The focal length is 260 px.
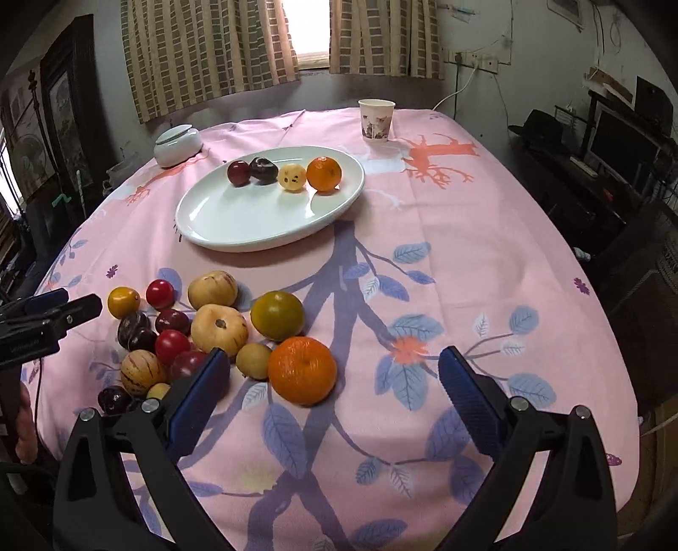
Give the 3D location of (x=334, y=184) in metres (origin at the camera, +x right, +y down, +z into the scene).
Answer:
(-0.002, -0.117, 0.314)

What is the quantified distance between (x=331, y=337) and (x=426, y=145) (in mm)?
415

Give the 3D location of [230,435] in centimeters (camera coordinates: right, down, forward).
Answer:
(-7.4, 11.1, 14.7)

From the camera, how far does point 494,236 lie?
0.252 m

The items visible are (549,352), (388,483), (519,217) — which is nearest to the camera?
(388,483)

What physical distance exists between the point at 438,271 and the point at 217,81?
1225 millimetres

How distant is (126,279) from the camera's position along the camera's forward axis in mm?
262

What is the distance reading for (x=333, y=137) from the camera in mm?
504

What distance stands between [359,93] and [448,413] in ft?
4.060

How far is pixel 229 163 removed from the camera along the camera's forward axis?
38.1cm

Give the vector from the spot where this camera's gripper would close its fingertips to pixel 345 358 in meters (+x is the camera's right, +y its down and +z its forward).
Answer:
(0.006, 0.023, 0.055)

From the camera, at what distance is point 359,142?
1.544 ft

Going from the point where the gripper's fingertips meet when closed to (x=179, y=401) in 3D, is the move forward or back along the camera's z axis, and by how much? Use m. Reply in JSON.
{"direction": "back", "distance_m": 0.062}

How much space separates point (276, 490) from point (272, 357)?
8.9 centimetres

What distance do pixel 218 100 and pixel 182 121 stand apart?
254 millimetres

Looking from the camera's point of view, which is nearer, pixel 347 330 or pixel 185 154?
pixel 347 330

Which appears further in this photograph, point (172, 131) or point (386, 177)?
point (172, 131)

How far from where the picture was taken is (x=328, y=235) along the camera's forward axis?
0.926 ft

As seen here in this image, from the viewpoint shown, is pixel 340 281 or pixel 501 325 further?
pixel 340 281

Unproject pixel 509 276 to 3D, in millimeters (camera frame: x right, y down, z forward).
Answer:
(170, -1, 215)

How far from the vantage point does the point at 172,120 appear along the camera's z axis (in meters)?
1.036

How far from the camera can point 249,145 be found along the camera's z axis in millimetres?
527

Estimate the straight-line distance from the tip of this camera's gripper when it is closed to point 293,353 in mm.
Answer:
40

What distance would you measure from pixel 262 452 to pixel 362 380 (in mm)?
86

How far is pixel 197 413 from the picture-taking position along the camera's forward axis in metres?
0.074

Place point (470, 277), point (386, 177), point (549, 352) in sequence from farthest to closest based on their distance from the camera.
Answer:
point (386, 177) → point (470, 277) → point (549, 352)

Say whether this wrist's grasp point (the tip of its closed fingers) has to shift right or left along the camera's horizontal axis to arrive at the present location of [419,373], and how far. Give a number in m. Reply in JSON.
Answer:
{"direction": "right", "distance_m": 0.057}
